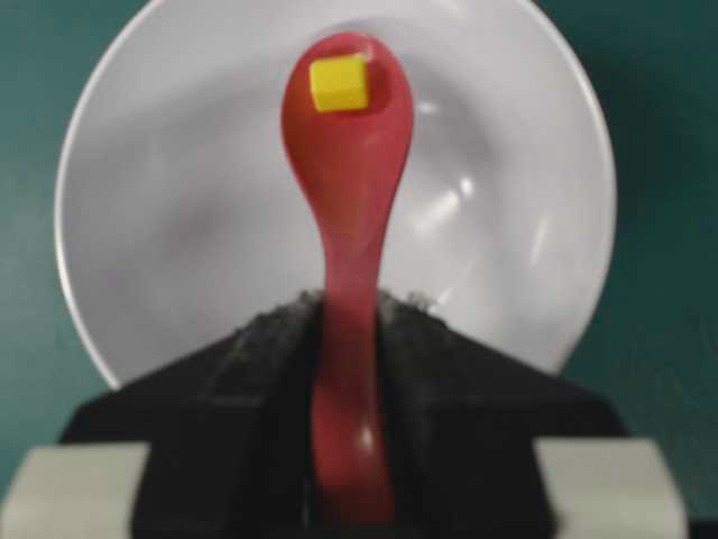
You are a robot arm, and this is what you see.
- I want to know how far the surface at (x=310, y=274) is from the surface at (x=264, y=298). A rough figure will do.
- 2 cm
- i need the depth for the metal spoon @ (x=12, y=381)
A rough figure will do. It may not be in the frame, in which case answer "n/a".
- n/a
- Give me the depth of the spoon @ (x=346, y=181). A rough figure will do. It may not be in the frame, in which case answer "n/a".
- 17 cm
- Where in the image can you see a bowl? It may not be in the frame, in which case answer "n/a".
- (x=168, y=224)
